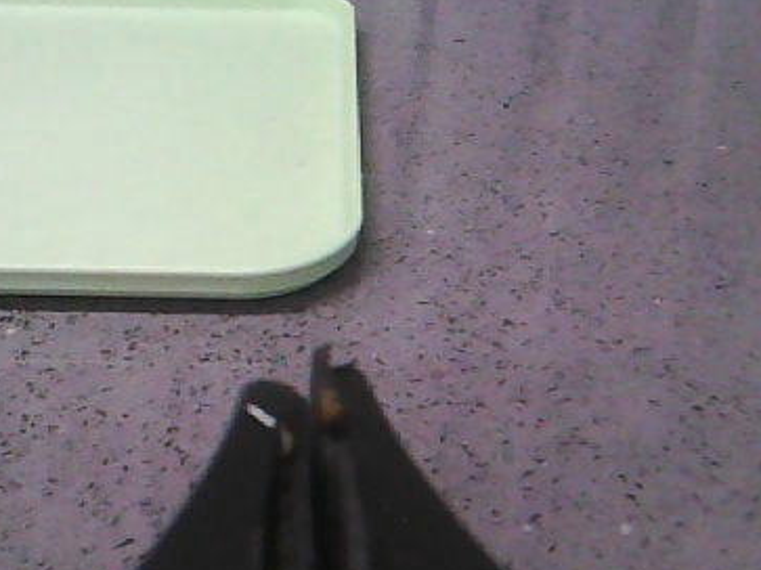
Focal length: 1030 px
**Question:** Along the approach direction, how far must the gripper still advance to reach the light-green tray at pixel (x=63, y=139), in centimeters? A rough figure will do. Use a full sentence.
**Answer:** The approach depth from the fingertips to the light-green tray at pixel (x=63, y=139) is about 26 centimeters.

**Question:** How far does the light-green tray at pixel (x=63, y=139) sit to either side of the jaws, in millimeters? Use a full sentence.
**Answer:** Laterally, the light-green tray at pixel (x=63, y=139) lies away from the gripper tips by 86 millimeters to the left.

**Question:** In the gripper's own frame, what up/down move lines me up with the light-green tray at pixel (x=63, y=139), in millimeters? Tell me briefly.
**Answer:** It's 50 millimeters down in the gripper's frame.

